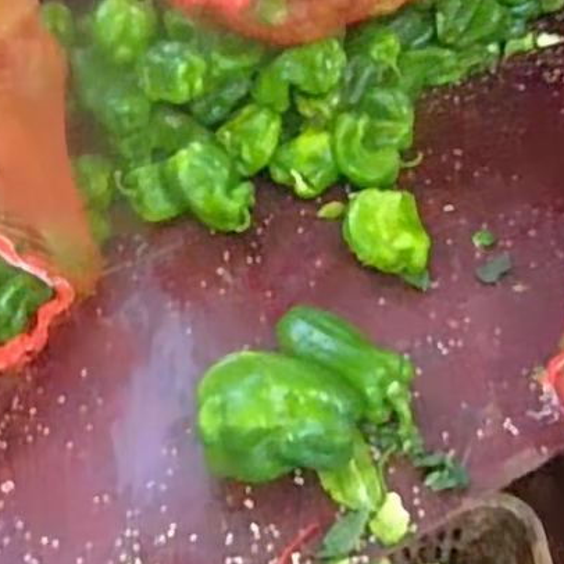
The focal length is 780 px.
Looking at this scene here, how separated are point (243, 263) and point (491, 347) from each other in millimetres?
309

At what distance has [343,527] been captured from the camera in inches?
28.14

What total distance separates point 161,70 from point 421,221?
386 mm

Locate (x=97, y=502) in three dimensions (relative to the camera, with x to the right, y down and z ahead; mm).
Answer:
(-169, 200, 743)

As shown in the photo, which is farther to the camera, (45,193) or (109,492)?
(45,193)

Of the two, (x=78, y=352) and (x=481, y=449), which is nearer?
(x=481, y=449)

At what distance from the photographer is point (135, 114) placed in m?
1.071

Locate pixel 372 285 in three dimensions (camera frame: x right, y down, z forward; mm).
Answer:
(108, 2, 938)

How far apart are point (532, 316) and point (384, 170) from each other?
0.281m

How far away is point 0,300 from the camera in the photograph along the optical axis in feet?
2.796

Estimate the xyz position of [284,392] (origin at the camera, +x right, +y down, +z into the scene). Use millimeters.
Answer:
(2, 98, 723)

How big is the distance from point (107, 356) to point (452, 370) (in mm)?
374

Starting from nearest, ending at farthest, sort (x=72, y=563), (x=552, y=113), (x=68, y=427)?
1. (x=72, y=563)
2. (x=68, y=427)
3. (x=552, y=113)

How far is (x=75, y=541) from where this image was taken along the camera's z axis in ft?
2.355

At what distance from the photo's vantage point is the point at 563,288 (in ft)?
2.944

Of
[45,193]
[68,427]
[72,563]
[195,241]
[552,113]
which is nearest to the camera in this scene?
[72,563]

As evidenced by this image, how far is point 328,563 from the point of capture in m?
0.697

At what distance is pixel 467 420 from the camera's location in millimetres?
794

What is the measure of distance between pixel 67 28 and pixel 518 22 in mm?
745

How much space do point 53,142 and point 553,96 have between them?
780 millimetres

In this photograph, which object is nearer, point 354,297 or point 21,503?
point 21,503

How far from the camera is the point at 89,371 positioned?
0.863 meters

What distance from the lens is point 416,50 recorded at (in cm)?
122.9
